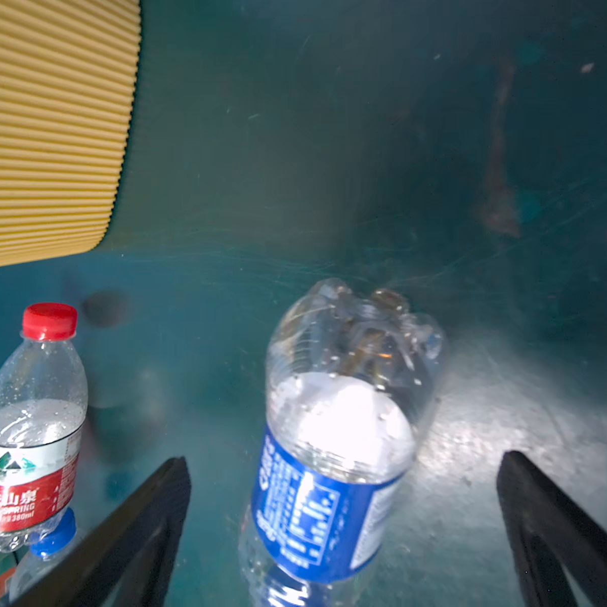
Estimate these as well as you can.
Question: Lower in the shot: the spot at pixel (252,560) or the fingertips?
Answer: In the shot, the spot at pixel (252,560) appears lower than the fingertips.

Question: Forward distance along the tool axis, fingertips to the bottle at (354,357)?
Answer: That'd be 2.3 cm.

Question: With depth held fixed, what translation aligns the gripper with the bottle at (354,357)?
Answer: 0.8 cm right and 1.9 cm up should do it.

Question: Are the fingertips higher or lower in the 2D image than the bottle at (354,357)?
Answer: The fingertips are lower in the 2D image.

